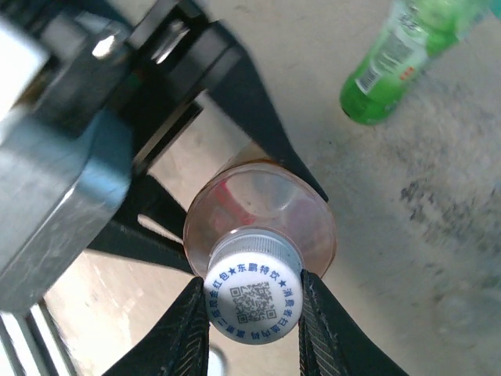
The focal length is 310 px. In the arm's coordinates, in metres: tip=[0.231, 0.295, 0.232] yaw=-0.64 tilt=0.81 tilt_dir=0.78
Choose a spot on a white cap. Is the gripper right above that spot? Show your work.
White cap: pixel (253, 289)
Going straight down, the gripper lands at: (220, 287)
Offset right in the picture ~ -0.003 m
Offset up in the picture ~ 0.000 m
Picture right, in the arm's axes = (cos(yaw), sin(yaw)) = (cos(-0.64), sin(-0.64)) = (0.802, -0.597)
Picture up, in the arm's axes = (-sin(yaw), cos(yaw)) = (0.597, 0.802)
Move = offset right * picture right + offset up * picture up = -0.003 * (0.802, -0.597) + 0.000 * (0.597, 0.802) = (-0.002, 0.002) m
New position = tip + move = (0.231, 0.295) + (-0.002, 0.002) = (0.229, 0.297) m
Length of the move = sqrt((-0.002)**2 + 0.002**2) = 0.003 m
Lined up (within 0.02 m)? 0.003 < 0.02, so yes
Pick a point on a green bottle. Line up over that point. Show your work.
Green bottle: pixel (421, 27)
Going straight down, the gripper lands at: (220, 287)
Offset right in the picture ~ 0.146 m
Offset up in the picture ~ 0.197 m
Picture right, in the arm's axes = (cos(yaw), sin(yaw)) = (cos(-0.64), sin(-0.64)) = (0.802, -0.597)
Picture up, in the arm's axes = (-sin(yaw), cos(yaw)) = (0.597, 0.802)
Move = offset right * picture right + offset up * picture up = 0.146 * (0.802, -0.597) + 0.197 * (0.597, 0.802) = (0.235, 0.071) m
New position = tip + move = (0.231, 0.295) + (0.235, 0.071) = (0.466, 0.366) m
Length of the move = sqrt(0.235**2 + 0.071**2) = 0.245 m
Lined up before the move (within 0.02 m)? 0.245 >= 0.02, so no
